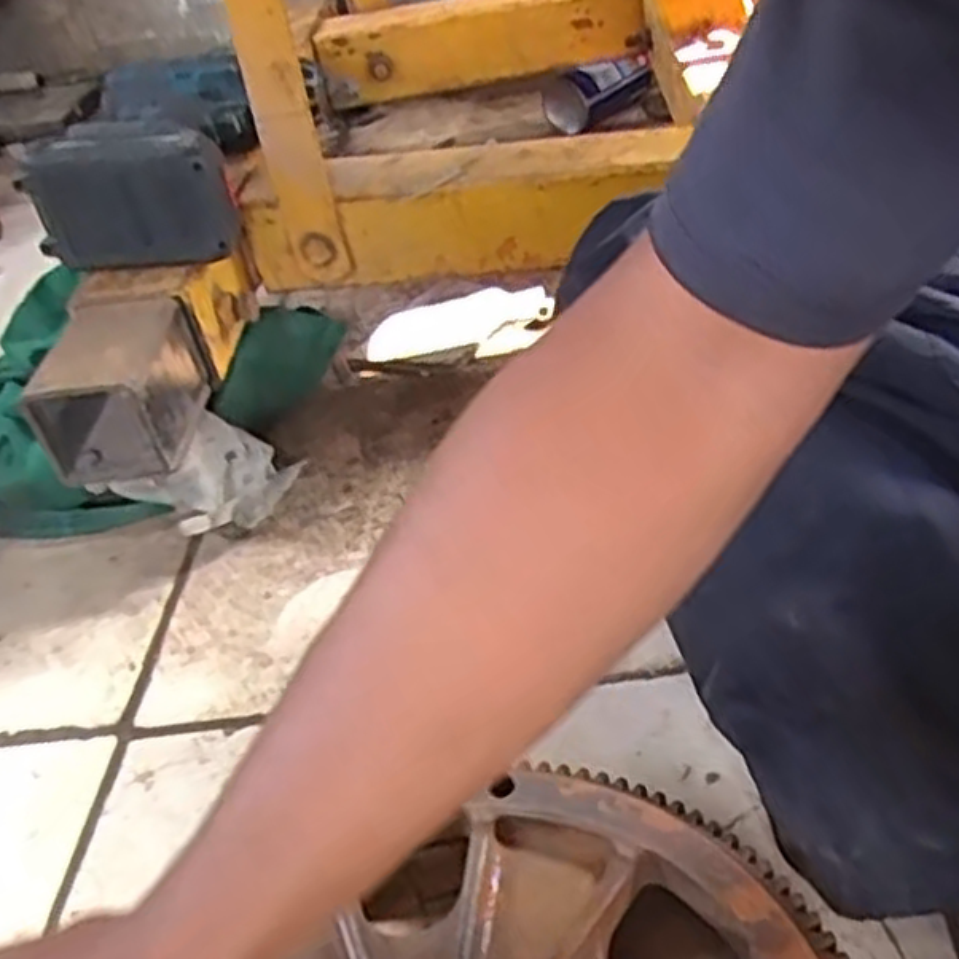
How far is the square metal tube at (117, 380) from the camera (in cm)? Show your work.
Opposite edges: (23, 391), (210, 391)
True span ≈ 10.8 cm
Span in pixels = 210 - 23 = 187 px
Focal length ≈ 1030 px
Distance from the camera = focal length · true span / span in pixels = 1030 · 10.8 / 187 = 59.5 cm
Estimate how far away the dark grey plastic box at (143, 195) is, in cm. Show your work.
Opposite edges: (26, 192), (232, 192)
True span ≈ 12.4 cm
Span in pixels = 232 - 26 = 206 px
Distance from the camera = focal length · true span / span in pixels = 1030 · 12.4 / 206 = 62.0 cm
